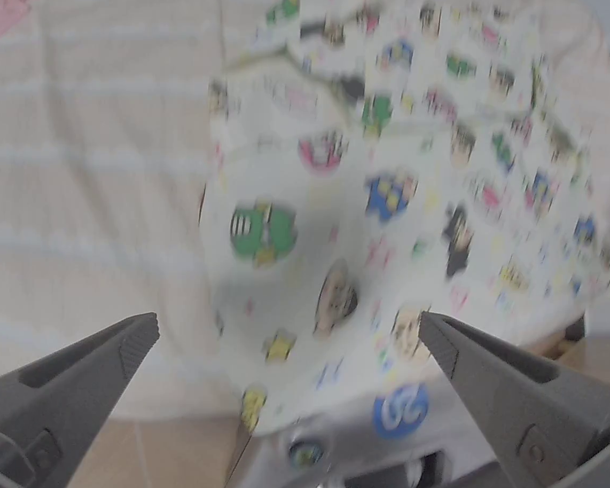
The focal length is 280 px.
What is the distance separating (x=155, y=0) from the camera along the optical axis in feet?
0.699

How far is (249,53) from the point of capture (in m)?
0.223

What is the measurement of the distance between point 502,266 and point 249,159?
26.9 centimetres

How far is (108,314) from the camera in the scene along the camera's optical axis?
7.11 inches

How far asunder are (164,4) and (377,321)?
0.394 m

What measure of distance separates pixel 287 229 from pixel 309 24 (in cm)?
23.2

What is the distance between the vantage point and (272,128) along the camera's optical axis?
0.216m

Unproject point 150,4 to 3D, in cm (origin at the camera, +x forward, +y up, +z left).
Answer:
(21.1, 26.6, 17.8)

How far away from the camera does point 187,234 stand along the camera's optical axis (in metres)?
0.198

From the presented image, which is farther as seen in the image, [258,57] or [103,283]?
[258,57]

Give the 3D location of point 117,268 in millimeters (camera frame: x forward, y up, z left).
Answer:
(185, -24, 140)

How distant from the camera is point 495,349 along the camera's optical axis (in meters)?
0.065

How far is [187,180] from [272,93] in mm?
109

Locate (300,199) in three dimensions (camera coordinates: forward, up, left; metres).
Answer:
(0.213, 0.034, 0.003)

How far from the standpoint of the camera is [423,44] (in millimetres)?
275

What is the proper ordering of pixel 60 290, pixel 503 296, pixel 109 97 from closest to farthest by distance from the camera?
pixel 60 290, pixel 109 97, pixel 503 296

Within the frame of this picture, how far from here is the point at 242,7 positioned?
22.7 cm

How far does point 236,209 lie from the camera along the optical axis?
0.201m

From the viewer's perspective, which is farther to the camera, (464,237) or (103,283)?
(464,237)

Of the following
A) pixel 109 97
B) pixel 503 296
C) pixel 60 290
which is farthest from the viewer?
pixel 503 296

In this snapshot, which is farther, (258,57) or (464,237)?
(464,237)

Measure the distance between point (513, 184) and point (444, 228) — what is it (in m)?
0.131

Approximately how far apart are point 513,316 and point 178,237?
0.343m
